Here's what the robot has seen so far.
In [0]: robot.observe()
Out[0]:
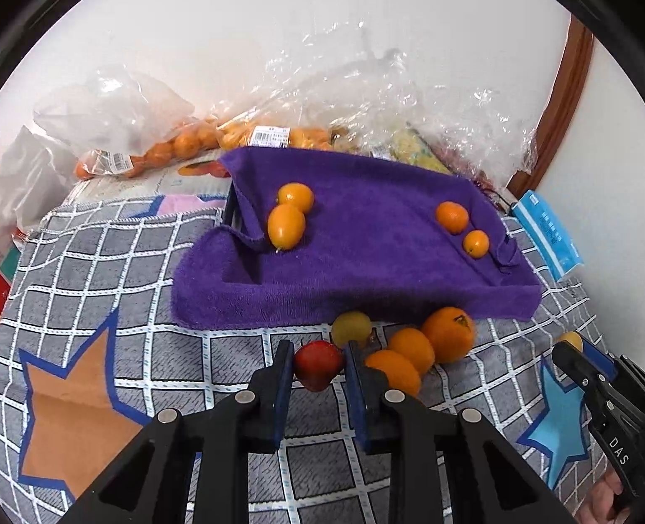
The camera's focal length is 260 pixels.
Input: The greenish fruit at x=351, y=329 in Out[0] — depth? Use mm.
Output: 161
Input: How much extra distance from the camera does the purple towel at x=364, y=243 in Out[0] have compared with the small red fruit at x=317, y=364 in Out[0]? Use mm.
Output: 137
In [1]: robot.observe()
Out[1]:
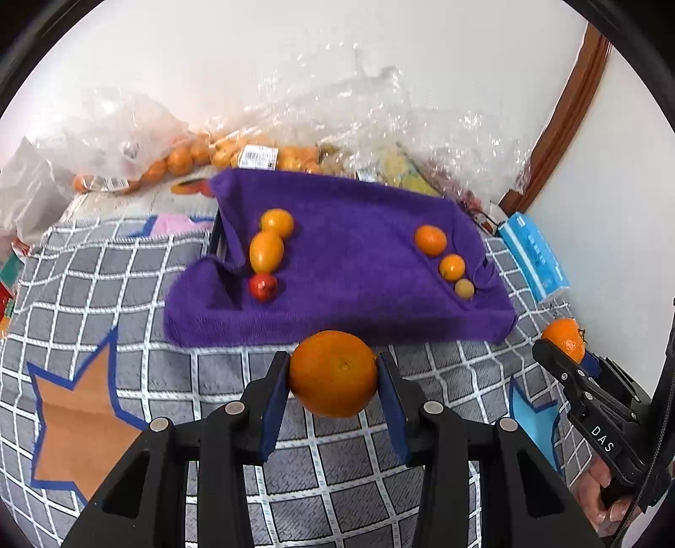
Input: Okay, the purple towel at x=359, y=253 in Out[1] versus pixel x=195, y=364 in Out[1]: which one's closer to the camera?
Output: pixel x=195, y=364 in Out[1]
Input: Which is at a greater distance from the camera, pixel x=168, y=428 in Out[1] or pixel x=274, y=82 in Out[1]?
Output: pixel x=274, y=82 in Out[1]
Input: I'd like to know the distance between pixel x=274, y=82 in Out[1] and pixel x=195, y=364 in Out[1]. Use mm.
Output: 351
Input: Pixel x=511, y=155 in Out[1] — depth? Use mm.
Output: 382
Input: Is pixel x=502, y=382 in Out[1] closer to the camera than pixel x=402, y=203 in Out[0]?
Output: yes
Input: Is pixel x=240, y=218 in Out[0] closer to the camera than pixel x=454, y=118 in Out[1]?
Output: yes
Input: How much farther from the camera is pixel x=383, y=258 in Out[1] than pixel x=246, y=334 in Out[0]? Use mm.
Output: 125
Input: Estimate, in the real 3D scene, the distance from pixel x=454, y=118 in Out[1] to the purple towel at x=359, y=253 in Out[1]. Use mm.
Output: 242
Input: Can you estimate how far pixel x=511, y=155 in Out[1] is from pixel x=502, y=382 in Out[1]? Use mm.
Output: 446
